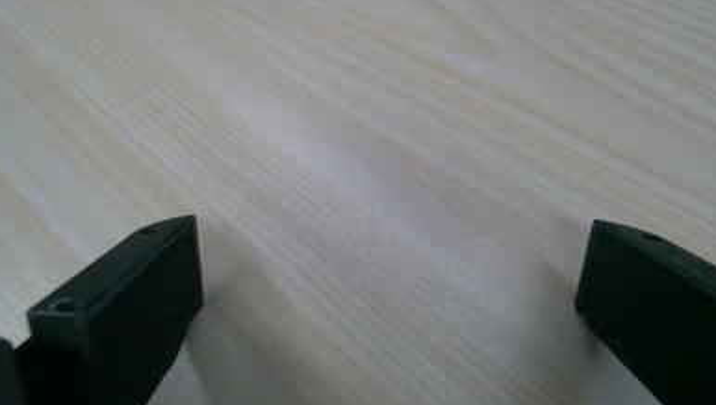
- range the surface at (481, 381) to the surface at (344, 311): 1.4 in.
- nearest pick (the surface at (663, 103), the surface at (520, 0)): The surface at (663, 103).
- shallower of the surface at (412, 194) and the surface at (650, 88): The surface at (412, 194).
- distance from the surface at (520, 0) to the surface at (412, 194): 3.7 in.
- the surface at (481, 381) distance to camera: 3.6 in.
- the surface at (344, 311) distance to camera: 3.8 in.
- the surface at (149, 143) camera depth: 4.7 in.
